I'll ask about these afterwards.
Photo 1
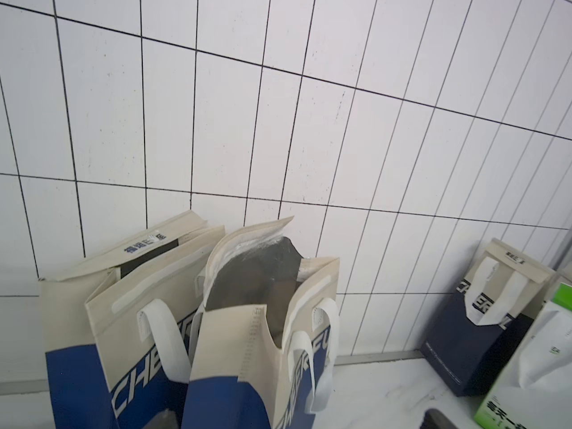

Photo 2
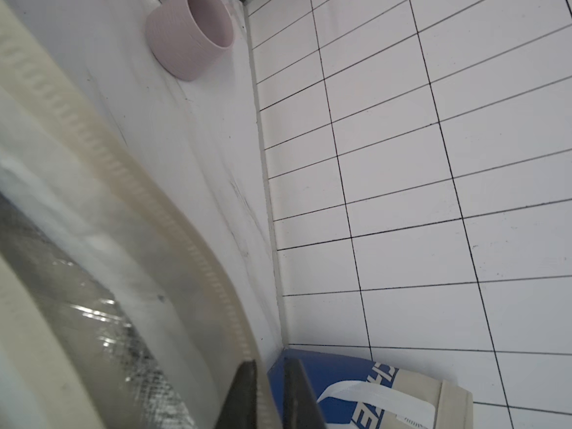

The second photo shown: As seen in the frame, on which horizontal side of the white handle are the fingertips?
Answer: Left.
